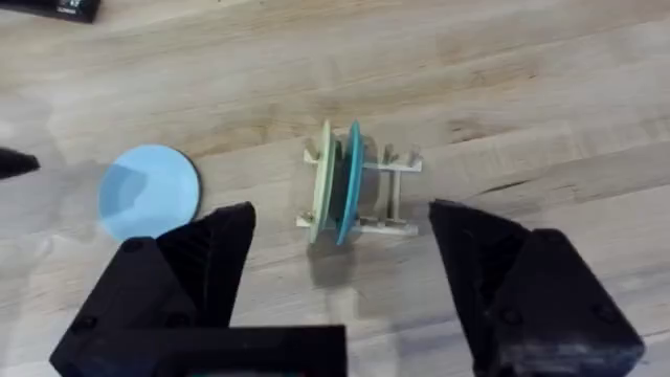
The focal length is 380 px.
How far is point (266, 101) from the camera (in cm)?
44.2
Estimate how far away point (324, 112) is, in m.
0.435
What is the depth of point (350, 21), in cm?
45.4
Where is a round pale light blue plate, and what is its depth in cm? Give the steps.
Position in the image: (150, 186)
Opposite edges: (99, 196), (198, 186)
Span in pixels = sqrt((198 - 99)^2 + (196 - 186)^2) = 100 px
Real span ≈ 11.4 cm
Distance = focal length * real span / span in pixels = 380 * 11.4 / 100 = 43.3 cm
